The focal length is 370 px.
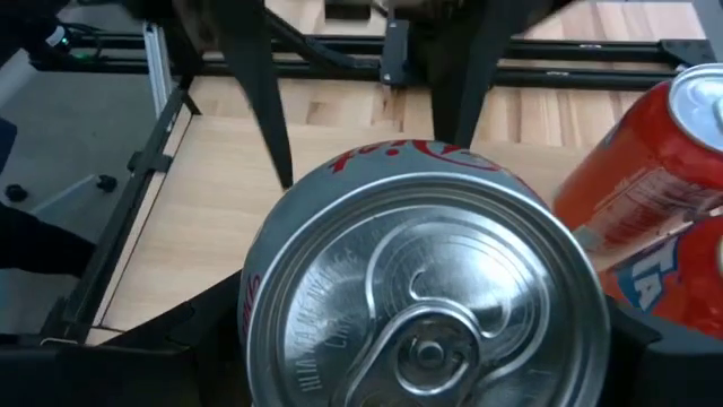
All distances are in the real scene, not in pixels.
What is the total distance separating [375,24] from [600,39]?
34.1cm

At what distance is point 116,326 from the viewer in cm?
27.0

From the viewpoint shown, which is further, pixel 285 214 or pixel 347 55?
pixel 347 55

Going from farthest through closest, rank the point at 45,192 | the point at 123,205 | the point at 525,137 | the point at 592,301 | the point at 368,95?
the point at 45,192 → the point at 368,95 → the point at 525,137 → the point at 123,205 → the point at 592,301

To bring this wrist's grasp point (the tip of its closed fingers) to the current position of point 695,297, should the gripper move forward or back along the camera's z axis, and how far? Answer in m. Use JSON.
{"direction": "forward", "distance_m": 0.039}

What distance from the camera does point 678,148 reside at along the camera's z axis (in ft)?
0.566

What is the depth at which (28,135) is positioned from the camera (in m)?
1.581

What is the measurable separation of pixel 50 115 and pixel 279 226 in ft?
6.889

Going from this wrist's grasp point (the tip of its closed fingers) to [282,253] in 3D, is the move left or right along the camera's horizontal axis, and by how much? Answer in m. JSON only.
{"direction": "left", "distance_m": 0.024}

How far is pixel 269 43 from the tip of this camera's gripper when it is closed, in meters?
0.093

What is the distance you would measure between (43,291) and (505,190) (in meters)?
1.663

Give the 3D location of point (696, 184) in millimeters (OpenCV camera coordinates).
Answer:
(162, -10, 173)

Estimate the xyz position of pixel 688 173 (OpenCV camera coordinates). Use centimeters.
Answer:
(15.8, -1.5, 17.2)

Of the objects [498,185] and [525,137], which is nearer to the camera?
[498,185]

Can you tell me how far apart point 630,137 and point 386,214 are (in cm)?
18.9

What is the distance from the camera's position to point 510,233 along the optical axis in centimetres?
7.0

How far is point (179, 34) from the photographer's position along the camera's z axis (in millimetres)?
510

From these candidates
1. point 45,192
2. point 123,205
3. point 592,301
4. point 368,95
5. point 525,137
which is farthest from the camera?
point 45,192

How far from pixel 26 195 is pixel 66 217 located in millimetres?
234

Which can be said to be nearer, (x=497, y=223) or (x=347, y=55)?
(x=497, y=223)

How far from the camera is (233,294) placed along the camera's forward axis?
78 millimetres

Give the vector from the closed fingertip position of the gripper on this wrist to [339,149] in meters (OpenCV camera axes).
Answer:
(-0.026, -0.068, 0.215)

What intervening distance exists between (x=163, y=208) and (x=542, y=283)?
0.314 m

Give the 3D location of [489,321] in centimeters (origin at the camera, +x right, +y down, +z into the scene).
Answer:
(2.4, 2.1, 6.7)

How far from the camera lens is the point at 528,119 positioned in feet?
1.612

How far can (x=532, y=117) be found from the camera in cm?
49.3

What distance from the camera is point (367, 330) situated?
67 mm
